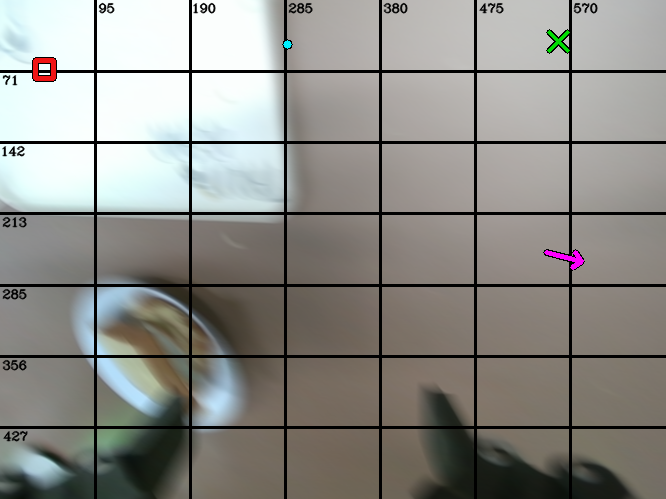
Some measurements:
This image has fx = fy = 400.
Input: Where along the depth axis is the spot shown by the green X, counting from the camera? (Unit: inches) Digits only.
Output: 10.4
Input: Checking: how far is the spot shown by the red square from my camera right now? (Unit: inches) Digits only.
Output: 15.3
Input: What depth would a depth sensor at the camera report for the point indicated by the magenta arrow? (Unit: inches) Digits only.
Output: 12.6
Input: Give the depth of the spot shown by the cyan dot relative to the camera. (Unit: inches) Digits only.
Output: 12.5
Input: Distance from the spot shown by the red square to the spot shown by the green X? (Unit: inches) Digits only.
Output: 17.8
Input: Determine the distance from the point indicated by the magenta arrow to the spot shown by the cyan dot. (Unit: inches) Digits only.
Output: 11.5
